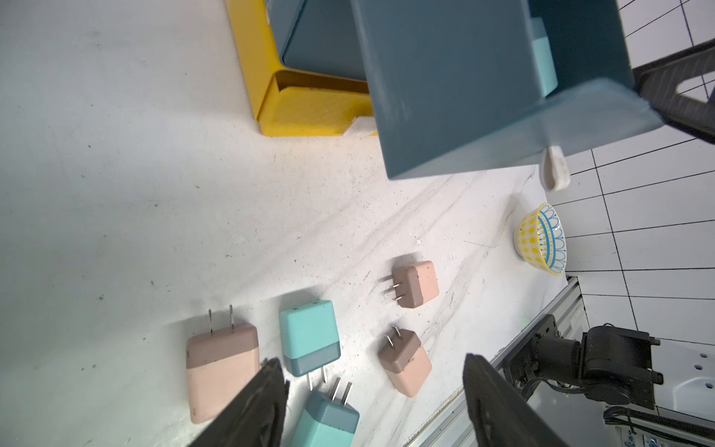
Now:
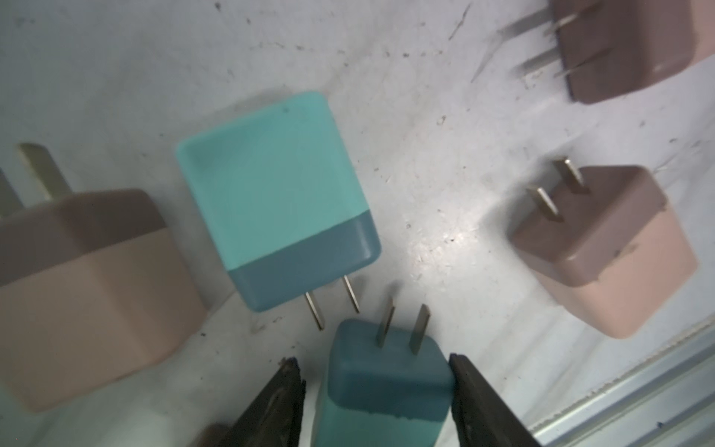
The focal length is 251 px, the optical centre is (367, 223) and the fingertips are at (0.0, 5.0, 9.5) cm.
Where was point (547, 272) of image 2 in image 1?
[389, 368]
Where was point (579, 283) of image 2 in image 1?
[398, 371]
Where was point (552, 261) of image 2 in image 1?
[390, 363]
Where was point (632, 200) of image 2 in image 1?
[412, 342]
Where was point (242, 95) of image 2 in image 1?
[294, 289]
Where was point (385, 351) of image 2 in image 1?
[335, 400]
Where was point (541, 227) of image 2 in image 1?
[388, 350]
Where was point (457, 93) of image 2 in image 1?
[364, 298]
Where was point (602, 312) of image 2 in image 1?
[405, 384]
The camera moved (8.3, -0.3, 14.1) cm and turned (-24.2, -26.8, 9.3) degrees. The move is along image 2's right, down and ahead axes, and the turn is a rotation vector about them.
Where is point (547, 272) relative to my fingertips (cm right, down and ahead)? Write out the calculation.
Same point in image 1: (389, 368)
Lens distortion: small, but non-square pixels can throw off triangulation
Estimated depth ≈ 8.9 cm
Right of the camera = (x − centre x) × depth / focal length = (547 − 367) × 8.9 / 251 = 6.4 cm
Down from the camera = (y − centre y) × depth / focal length = (272 − 223) × 8.9 / 251 = 1.7 cm
Offset = (right, down, depth) − fingertips = (6.4, 1.7, 8.9) − (0.0, 5.0, 9.5) = (6.4, -3.3, -0.6) cm
Would closing now pinch that exact spot? no
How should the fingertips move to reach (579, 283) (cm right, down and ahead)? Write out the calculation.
Same point in image 1: (398, 371)
Lens distortion: small
With the camera's turn undone = (398, 371) rotated by (24.2, 26.8, -9.3) degrees = (539, 248)
Shift in x = 539 − 579 = -40 px
Pixels from centre = 539 − 367 = 172 px
Depth = (focal length × move right − pixels from centre × move ahead) / shift = (251 × 8.3 − 172 × 14.1) / (-40) = (2083.3 − 2425.2) / (-40) = -341.9 / (-40) = 8.5 cm
Right of the camera ≈ 7.2 cm
Down from the camera ≈ 1.8 cm
Offset = (right, down, depth) − fingertips = (7.2, 1.8, 8.5) − (0.0, 5.0, 9.5) = (7.2, -3.2, -1.0) cm
Would closing now pinch that exact spot? no
